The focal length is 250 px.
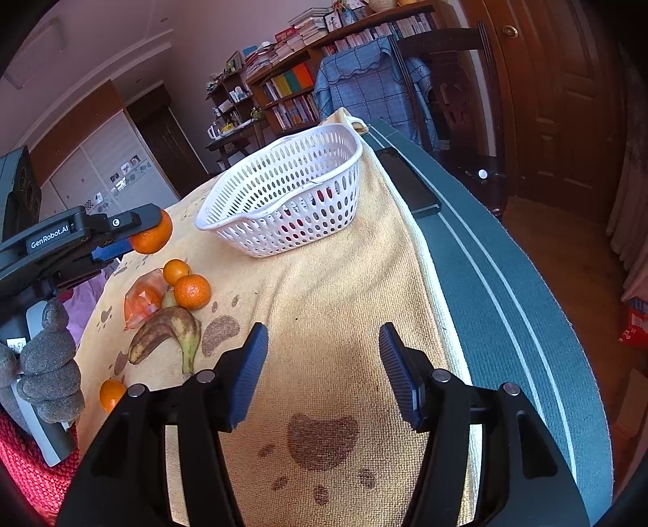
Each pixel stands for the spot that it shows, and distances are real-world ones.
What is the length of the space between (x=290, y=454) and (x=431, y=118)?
3.799 feet

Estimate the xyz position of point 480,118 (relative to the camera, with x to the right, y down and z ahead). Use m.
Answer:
(0.713, -0.661, 0.805)

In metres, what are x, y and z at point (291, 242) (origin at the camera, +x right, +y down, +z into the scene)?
(-0.026, -0.021, 0.223)

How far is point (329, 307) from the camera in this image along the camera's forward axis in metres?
0.18

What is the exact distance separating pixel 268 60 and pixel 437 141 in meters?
1.32

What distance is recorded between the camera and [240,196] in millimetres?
298

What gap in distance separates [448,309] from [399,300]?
0.114 feet

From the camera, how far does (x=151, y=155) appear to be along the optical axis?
9.021 feet

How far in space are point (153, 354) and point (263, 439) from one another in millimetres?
178

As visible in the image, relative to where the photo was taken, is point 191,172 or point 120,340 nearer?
point 120,340

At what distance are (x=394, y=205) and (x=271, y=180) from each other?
17.5 cm

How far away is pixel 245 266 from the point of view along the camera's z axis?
0.842ft

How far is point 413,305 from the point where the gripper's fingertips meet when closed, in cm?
6.4

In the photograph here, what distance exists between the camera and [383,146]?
1.159 feet

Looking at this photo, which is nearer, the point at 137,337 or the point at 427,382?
the point at 427,382

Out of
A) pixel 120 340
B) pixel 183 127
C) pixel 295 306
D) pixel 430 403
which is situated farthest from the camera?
pixel 183 127

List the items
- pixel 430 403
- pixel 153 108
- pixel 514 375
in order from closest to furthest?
pixel 430 403, pixel 514 375, pixel 153 108

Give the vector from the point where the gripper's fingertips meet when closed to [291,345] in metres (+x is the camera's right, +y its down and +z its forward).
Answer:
(-0.022, 0.020, 0.039)

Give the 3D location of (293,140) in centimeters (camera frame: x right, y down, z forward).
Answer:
(-3.6, -15.9, 28.6)

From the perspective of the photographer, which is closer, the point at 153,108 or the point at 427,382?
the point at 427,382

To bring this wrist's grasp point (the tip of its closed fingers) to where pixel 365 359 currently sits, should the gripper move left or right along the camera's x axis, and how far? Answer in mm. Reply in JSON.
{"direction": "right", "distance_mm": 25}

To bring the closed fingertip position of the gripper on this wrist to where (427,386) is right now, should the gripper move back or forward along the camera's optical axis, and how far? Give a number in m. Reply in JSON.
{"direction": "back", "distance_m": 0.057}

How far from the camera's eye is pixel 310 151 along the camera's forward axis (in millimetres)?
292

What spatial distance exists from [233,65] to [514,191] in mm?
2597

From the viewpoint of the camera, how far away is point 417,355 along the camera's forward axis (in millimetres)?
87

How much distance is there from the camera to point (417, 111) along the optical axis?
84.3cm

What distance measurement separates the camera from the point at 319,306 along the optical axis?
0.18 metres
